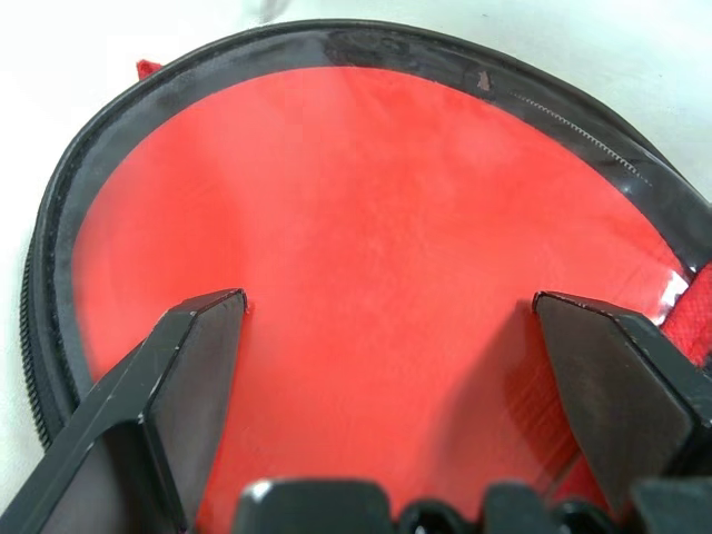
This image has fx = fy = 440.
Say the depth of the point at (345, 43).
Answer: 16.2 cm
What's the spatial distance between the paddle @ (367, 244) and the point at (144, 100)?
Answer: 8.3 cm
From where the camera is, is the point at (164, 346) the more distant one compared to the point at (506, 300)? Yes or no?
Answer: no
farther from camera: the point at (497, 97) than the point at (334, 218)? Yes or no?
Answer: yes
